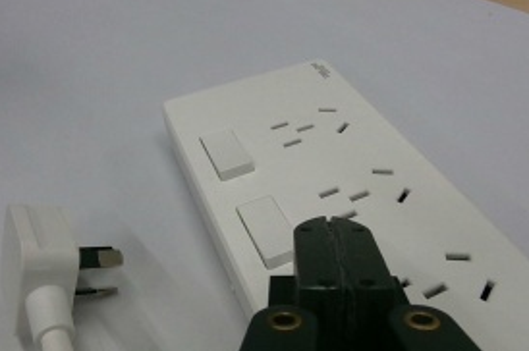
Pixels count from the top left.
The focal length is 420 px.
To start with the rightmost of the two items in the image, which should the arm pick up, the white plug or the white power strip?
=> the white power strip
If the robot must leave behind whichever item appears nearer the top of the photo, which of the white plug or the white power strip does it take?
=> the white plug
Panning which way, left or right, would be a mistake if you want the white power strip centred in the shot?
=> left
Does the white plug fall inside the right half of the frame?
=> no
